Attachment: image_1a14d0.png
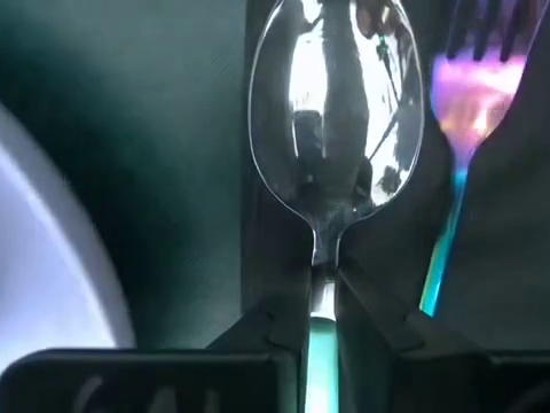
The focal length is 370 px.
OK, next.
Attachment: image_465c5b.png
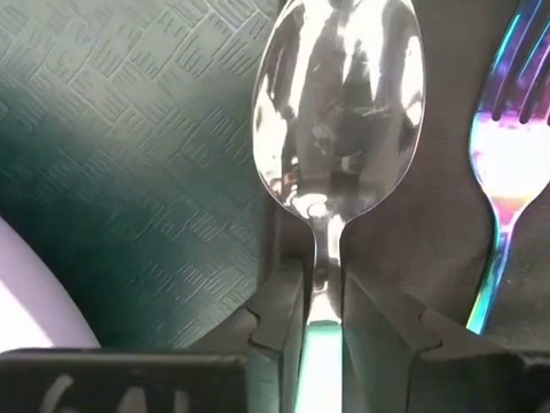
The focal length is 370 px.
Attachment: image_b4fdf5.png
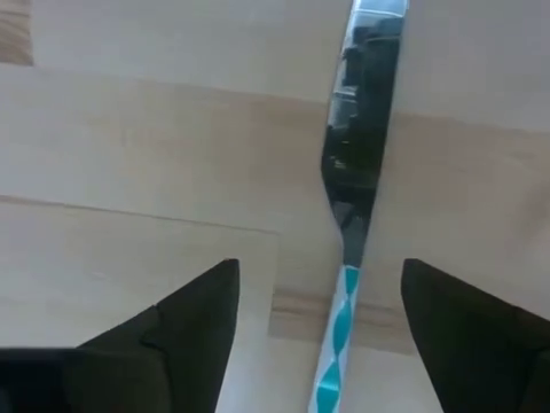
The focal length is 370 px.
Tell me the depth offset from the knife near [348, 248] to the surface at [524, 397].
Approximately -7 cm.
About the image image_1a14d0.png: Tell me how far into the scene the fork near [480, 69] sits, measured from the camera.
Approximately 10 cm.
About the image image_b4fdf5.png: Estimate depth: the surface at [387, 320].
Approximately 13 cm.
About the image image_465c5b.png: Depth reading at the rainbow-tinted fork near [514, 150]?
Approximately 9 cm.
